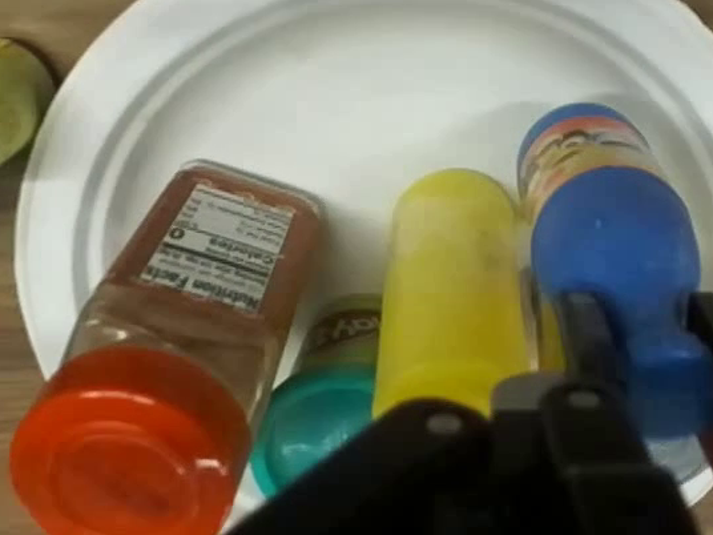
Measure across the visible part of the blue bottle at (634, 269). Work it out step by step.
Actual size ≈ 3.0 cm
Edges: (537, 284), (699, 259)
Size in pixels = √((699 − 537)² + (284 − 259)²) = 164 px
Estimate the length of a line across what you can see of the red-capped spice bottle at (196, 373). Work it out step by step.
Actual size ≈ 4.1 cm
Edges: (74, 331), (266, 397)
Size in pixels = √((266 − 74)² + (397 − 331)²) = 203 px
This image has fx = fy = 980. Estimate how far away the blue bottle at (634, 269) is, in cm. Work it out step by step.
Depth = focal length × actual size ÷ size in pixels = 980 × 3.0 ÷ 164 = 17.9 cm
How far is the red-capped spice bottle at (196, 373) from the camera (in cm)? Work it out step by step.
Depth = focal length × actual size ÷ size in pixels = 980 × 4.1 ÷ 203 = 19.8 cm
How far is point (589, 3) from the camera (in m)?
0.235
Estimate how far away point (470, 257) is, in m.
0.231
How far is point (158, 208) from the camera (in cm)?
24.3
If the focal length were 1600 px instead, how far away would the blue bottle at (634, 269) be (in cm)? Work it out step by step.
Depth = focal length × actual size ÷ size in pixels = 1600 × 3.0 ÷ 164 = 29.3 cm
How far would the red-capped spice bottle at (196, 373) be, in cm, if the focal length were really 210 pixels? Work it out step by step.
Depth = focal length × actual size ÷ size in pixels = 210 × 4.1 ÷ 203 = 4.2 cm
